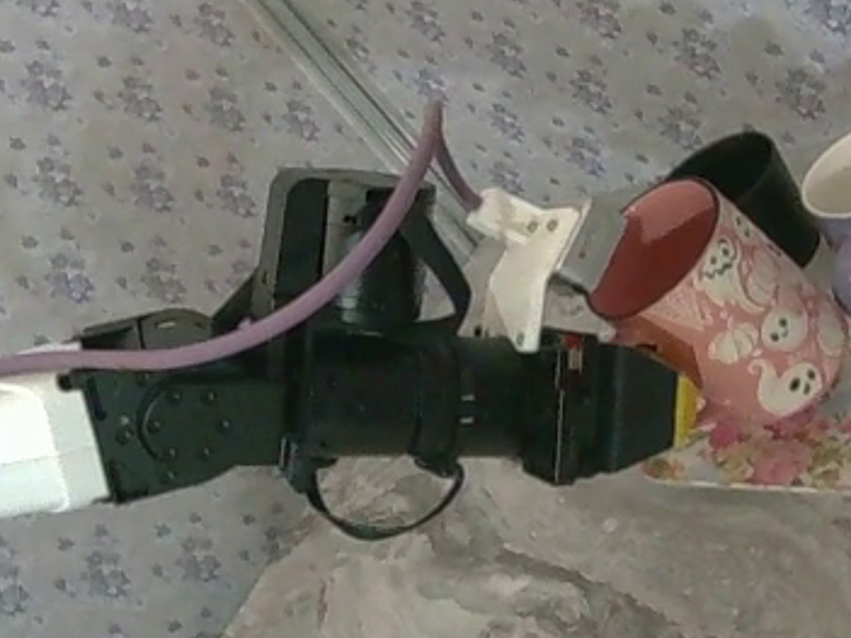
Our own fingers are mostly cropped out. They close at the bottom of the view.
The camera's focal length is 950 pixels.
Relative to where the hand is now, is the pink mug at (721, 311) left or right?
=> My answer: right.
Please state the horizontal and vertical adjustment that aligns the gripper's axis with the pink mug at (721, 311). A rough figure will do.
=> Move the gripper 6 in to the right and 5 in down.
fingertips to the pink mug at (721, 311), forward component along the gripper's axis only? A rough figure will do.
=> 13 in along the approach axis.
